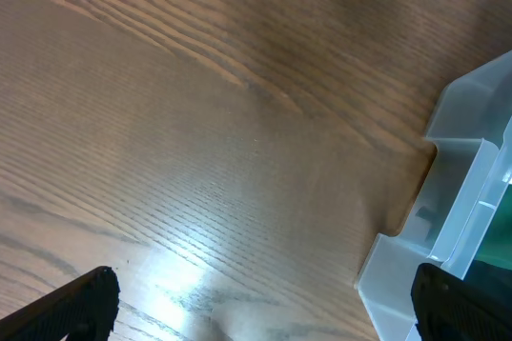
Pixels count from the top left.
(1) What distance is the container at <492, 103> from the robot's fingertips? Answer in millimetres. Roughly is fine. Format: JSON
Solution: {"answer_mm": 244}
